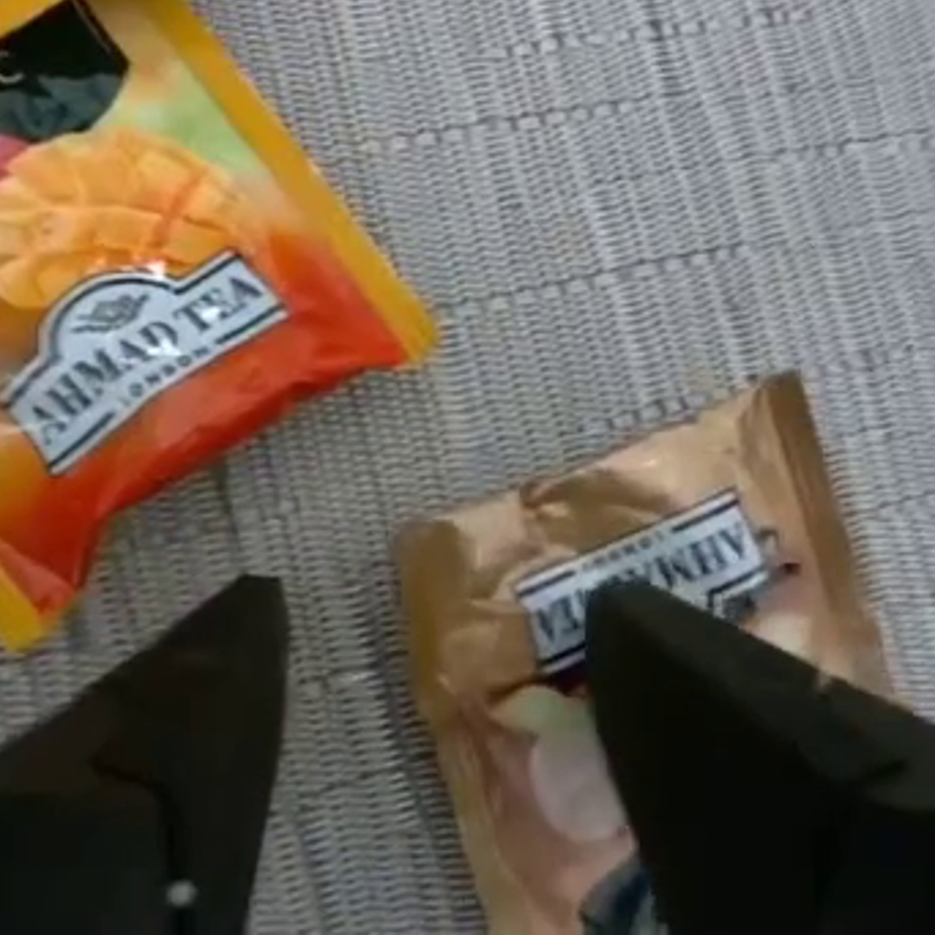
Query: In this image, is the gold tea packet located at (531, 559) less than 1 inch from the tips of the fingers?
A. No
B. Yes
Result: B
